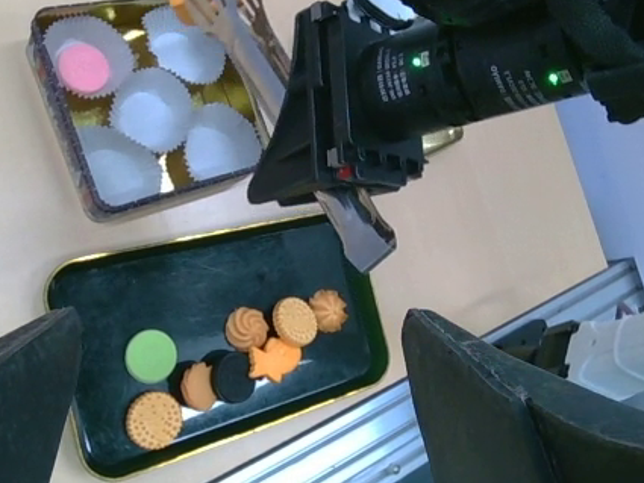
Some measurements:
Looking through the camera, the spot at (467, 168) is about 75 cm away.
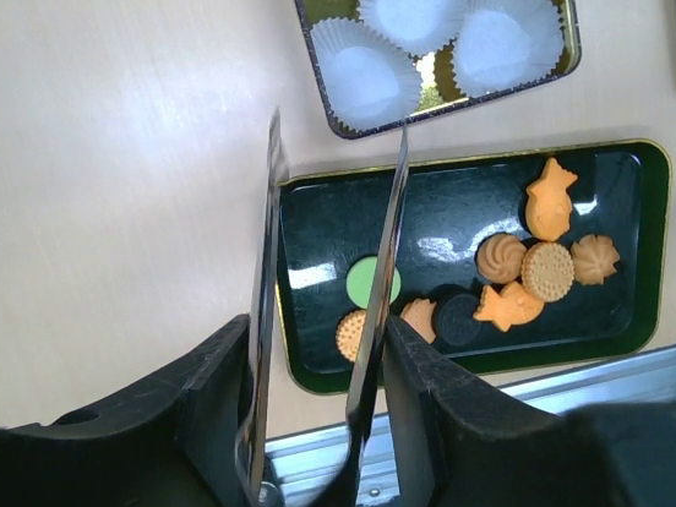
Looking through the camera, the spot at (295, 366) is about 40 cm away.
